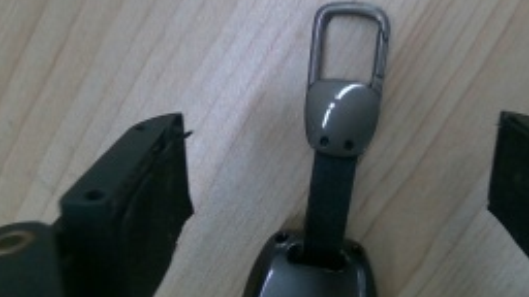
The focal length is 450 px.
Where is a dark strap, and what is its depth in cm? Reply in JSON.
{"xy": [331, 180], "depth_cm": 12.5}
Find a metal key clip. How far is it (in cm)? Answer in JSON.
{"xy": [341, 110], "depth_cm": 12.0}
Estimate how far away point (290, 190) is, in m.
0.138
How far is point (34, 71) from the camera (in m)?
0.144
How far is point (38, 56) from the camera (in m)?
0.143
